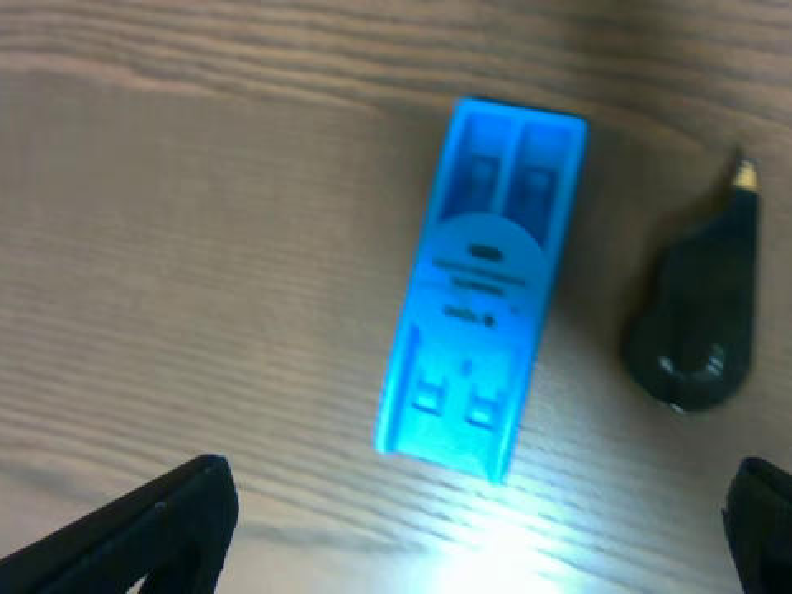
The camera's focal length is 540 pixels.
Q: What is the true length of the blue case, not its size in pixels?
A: 14.1 centimeters
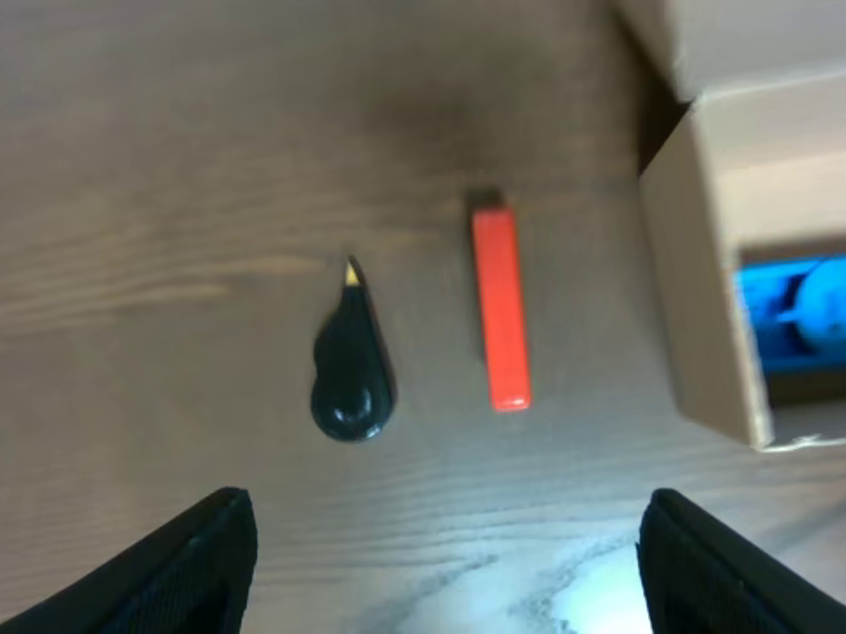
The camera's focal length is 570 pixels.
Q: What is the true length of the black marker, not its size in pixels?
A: 10.4 centimeters
